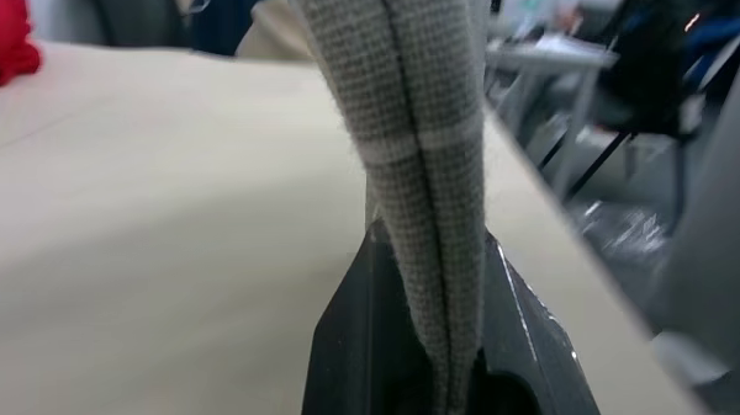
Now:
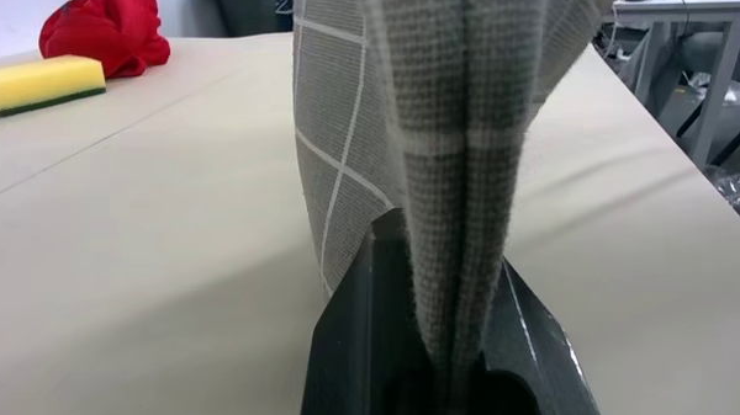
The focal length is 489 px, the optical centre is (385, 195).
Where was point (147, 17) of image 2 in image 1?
[16, 22]
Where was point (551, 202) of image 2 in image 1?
hidden
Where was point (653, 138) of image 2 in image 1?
[525, 183]
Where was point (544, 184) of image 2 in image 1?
hidden
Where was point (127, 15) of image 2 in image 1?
out of view
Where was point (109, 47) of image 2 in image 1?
out of view
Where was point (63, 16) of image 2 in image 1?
out of view
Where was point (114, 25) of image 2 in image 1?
out of view
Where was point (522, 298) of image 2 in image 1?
on the gripper
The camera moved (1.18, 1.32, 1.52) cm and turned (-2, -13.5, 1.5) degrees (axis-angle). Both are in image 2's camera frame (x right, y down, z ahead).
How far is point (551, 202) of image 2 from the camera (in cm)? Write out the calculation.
Match in image 1: hidden, so can't triangulate
Estimated depth ≈ 25.1 cm
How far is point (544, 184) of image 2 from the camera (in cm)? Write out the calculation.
Match in image 1: hidden, so can't triangulate
Estimated depth ≈ 27.0 cm
